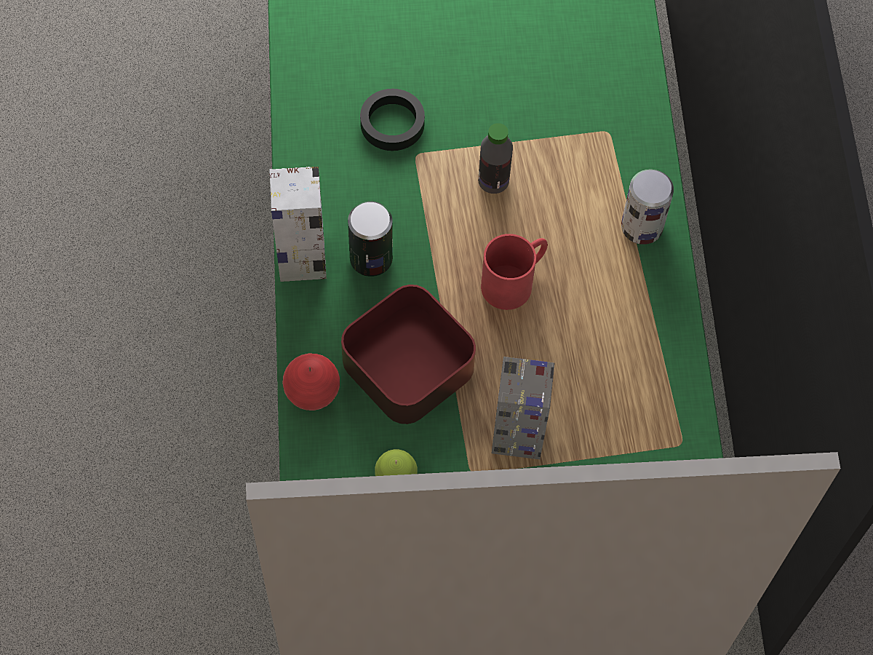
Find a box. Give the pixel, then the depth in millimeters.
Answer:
(522,407), 2344 millimeters

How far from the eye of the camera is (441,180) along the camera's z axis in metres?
2.709

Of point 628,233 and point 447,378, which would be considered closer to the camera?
point 447,378

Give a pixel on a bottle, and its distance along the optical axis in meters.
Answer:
(495, 159), 2.612 meters

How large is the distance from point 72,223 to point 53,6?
572 mm

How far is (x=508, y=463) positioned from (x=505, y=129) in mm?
506

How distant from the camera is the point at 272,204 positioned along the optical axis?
243.6cm

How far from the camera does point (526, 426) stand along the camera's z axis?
239.7 cm

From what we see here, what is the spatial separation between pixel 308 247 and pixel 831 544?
96.4 centimetres

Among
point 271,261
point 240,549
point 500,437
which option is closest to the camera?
point 500,437

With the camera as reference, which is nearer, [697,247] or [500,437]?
[500,437]

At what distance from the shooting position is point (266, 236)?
3619mm

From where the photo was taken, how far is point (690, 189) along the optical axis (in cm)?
369.3

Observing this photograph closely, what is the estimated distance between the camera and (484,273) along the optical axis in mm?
2560

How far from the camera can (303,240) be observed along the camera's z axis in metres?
2.514

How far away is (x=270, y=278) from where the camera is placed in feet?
11.729

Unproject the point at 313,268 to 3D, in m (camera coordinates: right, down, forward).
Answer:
(-0.187, -0.089, 2.594)

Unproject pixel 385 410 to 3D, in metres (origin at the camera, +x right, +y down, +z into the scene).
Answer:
(-0.075, 0.121, 2.514)

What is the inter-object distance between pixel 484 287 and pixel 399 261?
0.476 ft
